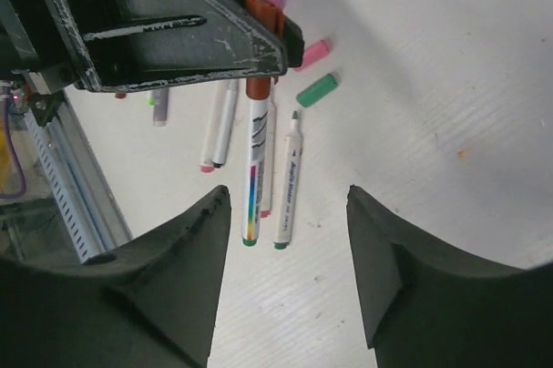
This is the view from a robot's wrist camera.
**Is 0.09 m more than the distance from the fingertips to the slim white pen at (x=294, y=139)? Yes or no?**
No

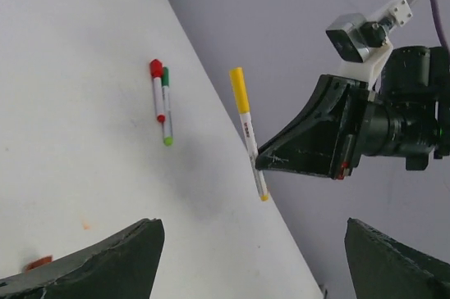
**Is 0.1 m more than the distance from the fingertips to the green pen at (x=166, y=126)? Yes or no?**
No

